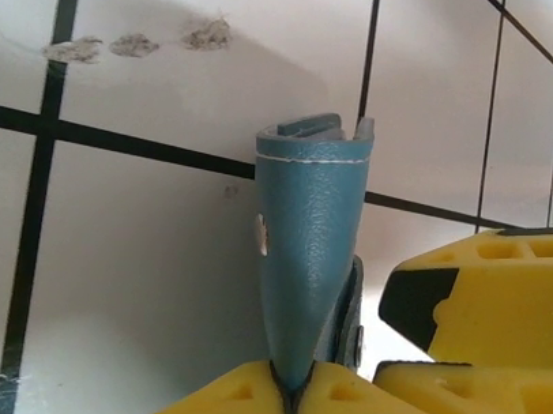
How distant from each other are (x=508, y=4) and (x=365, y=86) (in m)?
0.127

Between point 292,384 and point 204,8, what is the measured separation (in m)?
0.089

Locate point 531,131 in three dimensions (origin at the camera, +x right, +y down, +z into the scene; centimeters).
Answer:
(13.8, -4.1, 28.7)

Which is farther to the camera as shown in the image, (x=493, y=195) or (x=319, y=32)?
(x=493, y=195)

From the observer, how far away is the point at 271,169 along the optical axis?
8.5 centimetres

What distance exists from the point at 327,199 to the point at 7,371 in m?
0.069

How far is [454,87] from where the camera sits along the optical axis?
22.0 cm

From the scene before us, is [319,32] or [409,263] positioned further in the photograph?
[319,32]

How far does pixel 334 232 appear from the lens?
85 mm

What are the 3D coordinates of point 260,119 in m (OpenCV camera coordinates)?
(-0.004, -0.023, 0.143)

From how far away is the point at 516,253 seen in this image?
13.3cm

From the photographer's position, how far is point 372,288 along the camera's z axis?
0.188m

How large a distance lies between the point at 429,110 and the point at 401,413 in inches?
6.09

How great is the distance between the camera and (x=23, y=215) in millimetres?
102

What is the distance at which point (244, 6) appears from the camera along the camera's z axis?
13.6 cm

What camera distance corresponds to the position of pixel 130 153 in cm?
11.6

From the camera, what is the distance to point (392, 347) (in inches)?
7.93

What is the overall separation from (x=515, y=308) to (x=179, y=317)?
0.081 metres

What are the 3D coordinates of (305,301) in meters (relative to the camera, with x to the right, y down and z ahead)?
(0.005, 0.015, 0.084)

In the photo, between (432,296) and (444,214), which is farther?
(444,214)

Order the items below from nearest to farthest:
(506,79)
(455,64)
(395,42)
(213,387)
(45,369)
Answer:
(213,387), (45,369), (395,42), (455,64), (506,79)

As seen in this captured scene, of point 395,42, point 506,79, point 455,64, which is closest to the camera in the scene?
point 395,42

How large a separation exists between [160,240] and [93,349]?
0.027m
